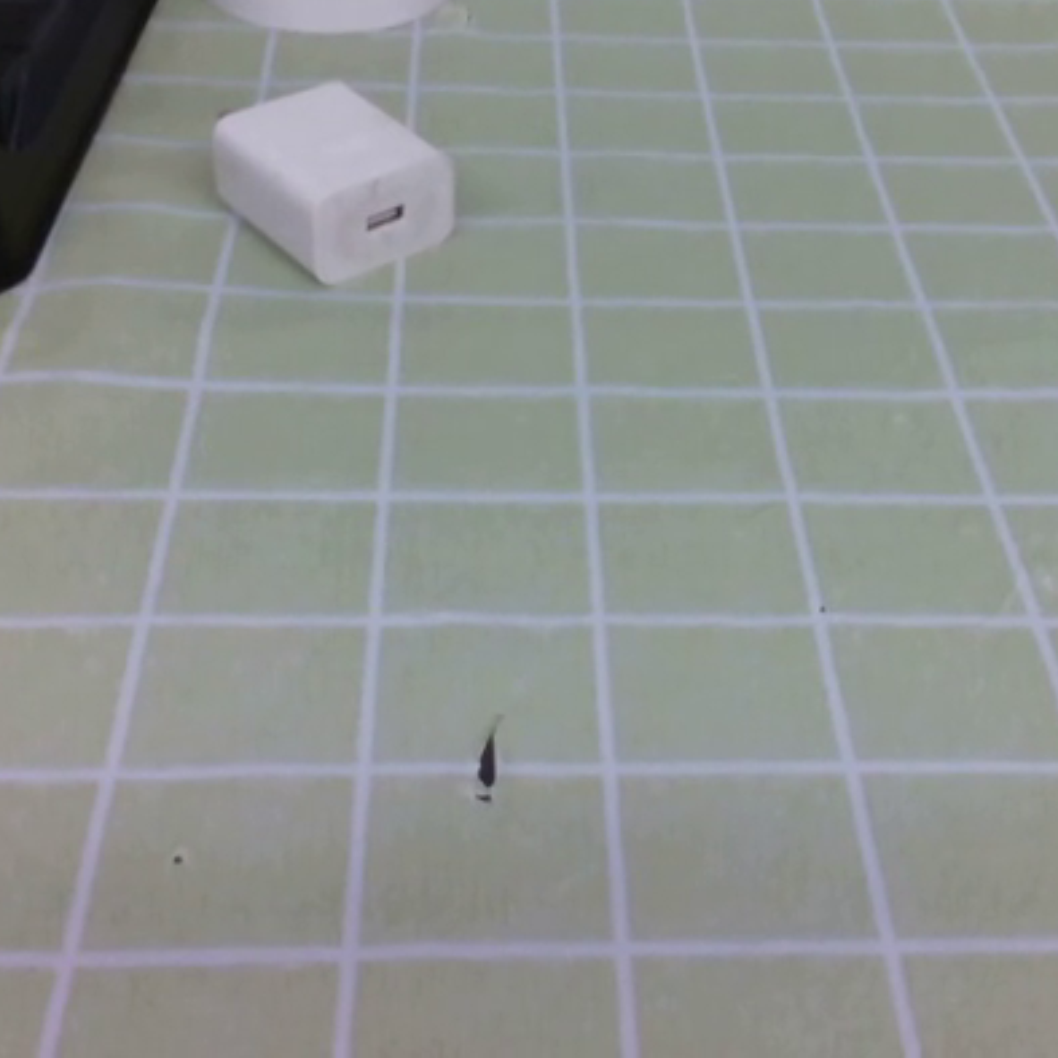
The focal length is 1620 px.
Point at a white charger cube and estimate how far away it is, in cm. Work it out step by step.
Pixel: (320, 170)
Endpoints: (247, 108), (420, 248)
Apparent span = √((420 − 247)² + (248 − 108)²) = 223 px
Physical span ≈ 6.2 cm
Distance from the camera = focal length × physical span / apparent span = 1620 × 6.2 / 223 = 45.0 cm
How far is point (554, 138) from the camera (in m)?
0.514
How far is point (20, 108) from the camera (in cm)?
44.1
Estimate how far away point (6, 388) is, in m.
0.403
